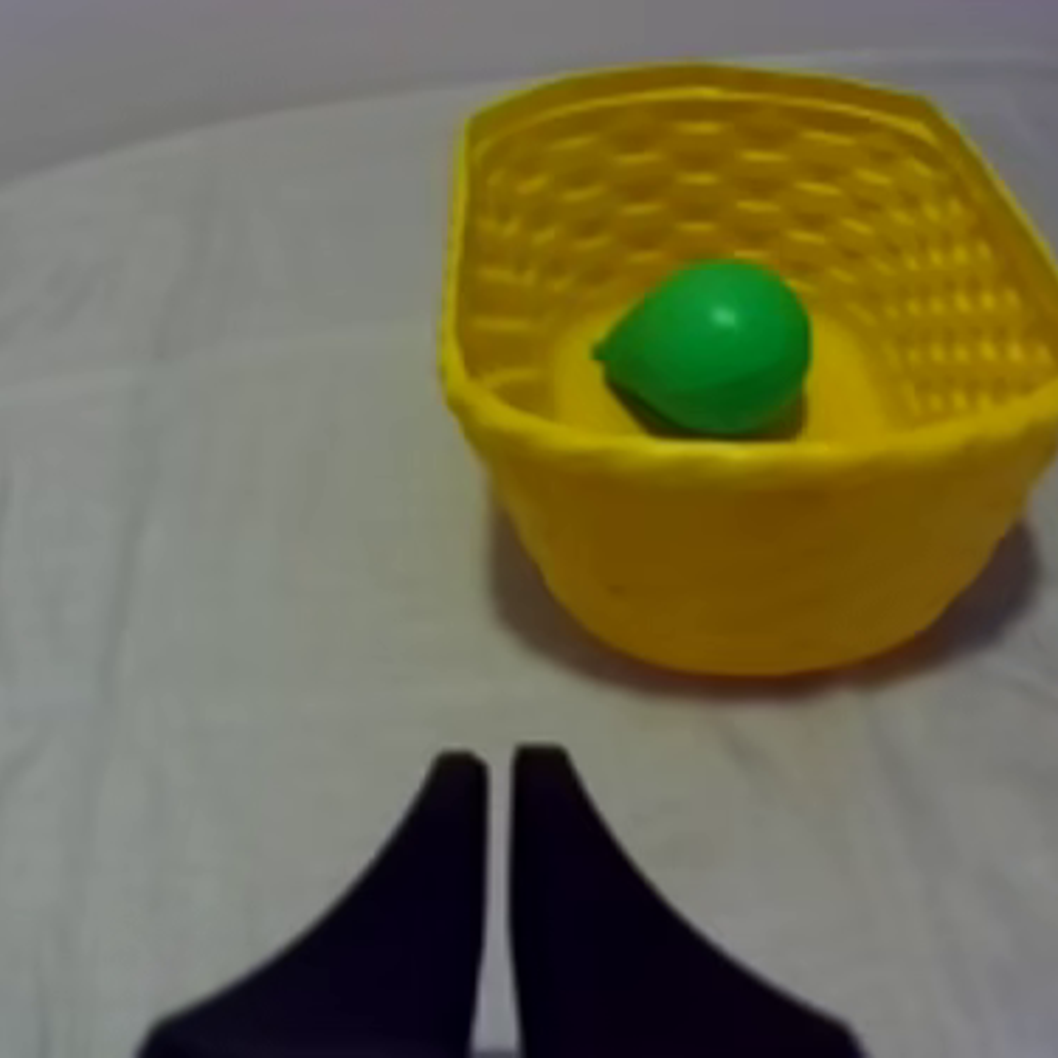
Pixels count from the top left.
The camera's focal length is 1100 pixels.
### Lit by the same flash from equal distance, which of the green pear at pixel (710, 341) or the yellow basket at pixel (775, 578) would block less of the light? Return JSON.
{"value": "the green pear"}

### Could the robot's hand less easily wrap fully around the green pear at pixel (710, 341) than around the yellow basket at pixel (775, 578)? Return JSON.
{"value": "no"}

